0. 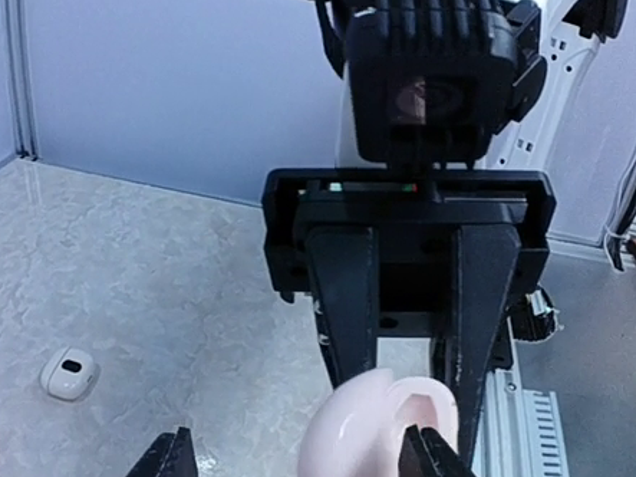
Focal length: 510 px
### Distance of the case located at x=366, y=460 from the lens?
10.1 centimeters

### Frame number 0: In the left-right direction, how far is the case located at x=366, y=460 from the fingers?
1.6 centimeters right

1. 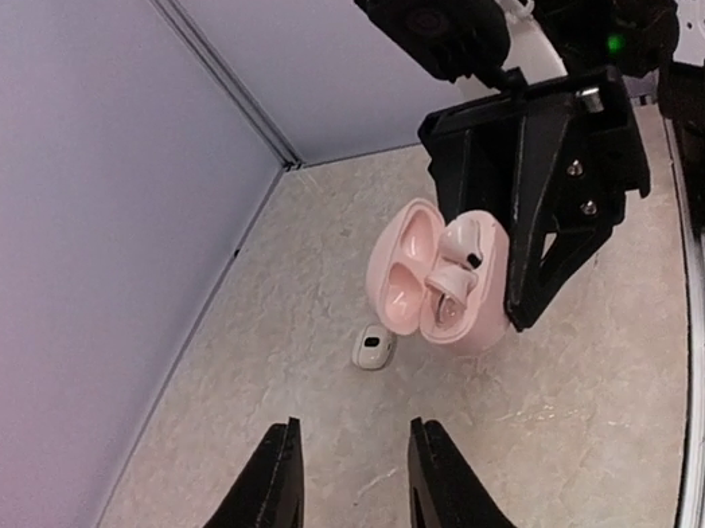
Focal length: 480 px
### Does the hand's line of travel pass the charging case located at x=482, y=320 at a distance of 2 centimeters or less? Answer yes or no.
no

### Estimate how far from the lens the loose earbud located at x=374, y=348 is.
51.6 centimeters

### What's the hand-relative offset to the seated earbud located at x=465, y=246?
3.7 centimeters right / 0.8 centimeters up / 7.0 centimeters forward

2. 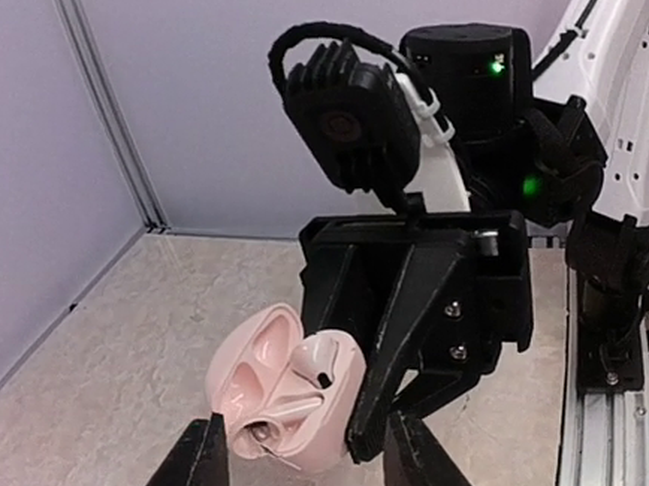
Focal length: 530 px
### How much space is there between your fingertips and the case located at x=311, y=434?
5.0 centimeters

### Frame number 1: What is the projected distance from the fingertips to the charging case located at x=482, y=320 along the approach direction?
5.0 centimeters

